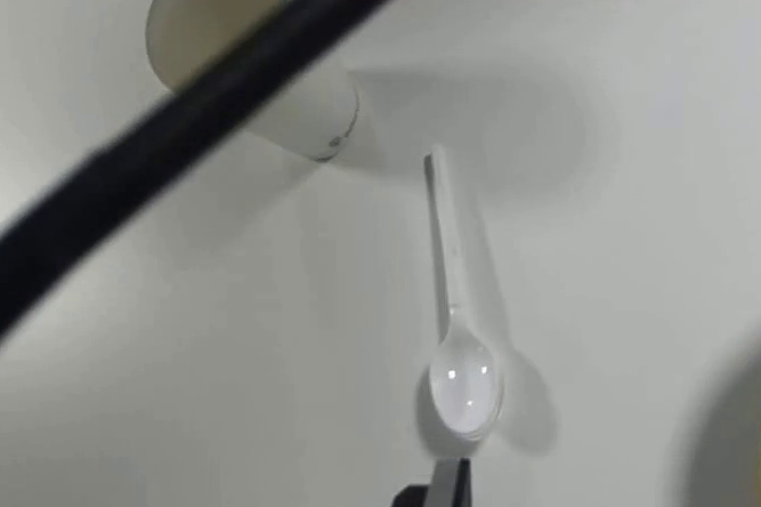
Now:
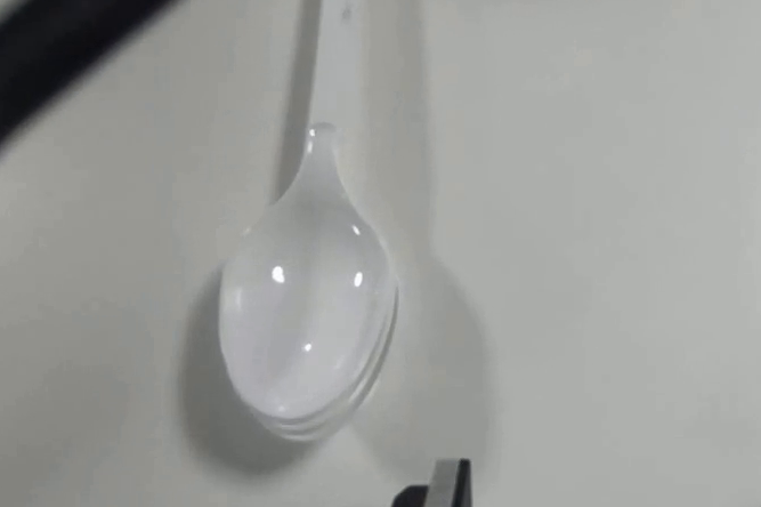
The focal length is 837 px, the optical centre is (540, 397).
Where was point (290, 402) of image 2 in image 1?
[468, 425]
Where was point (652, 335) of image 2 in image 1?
[625, 366]
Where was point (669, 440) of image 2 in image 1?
[643, 414]
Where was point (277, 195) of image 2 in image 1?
[441, 340]
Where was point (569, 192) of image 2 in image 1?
[574, 306]
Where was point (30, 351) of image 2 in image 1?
[346, 431]
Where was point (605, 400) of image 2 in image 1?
[609, 401]
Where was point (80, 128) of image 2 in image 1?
[344, 323]
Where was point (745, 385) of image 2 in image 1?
[674, 381]
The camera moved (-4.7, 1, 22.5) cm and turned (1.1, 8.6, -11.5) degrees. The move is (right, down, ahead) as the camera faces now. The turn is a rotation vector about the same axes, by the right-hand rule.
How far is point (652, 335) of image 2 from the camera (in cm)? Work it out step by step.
In image 1: (625, 366)
Lens distortion: small
Without the rotation = (625, 366) rotated by (-1.1, -8.6, 11.5) degrees = (503, 387)
Disparity in x = 503 − 652 = -149 px
Pixels from centre = 503 − 540 = -37 px
Depth = (focal length × move right − pixels from centre × move ahead) / disparity = (837 × (-4.7) − (-37) × 22.5) / (-149) = (-3933.9 − (-832.5)) / (-149) = -3101.4 / (-149) = 20.8 cm
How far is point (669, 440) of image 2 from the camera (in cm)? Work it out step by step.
In image 1: (643, 414)
Lens distortion: small
Without the rotation = (643, 414) rotated by (-1.1, -8.6, 11.5) degrees = (511, 437)
Disparity in x = 511 − 669 = -158 px
Pixels from centre = 511 − 540 = -29 px
Depth = (focal length × move right − pixels from centre × move ahead) / disparity = (837 × (-4.7) − (-29) × 22.5) / (-158) = (-3933.9 − (-652.5)) / (-158) = -3281.4 / (-158) = 20.8 cm
